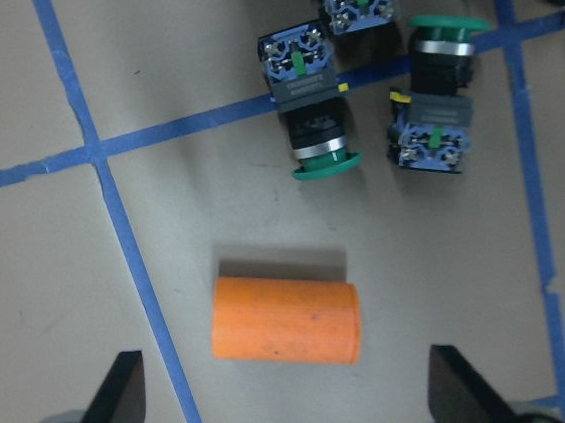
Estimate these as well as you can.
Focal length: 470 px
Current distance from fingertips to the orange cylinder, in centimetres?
9.2 centimetres
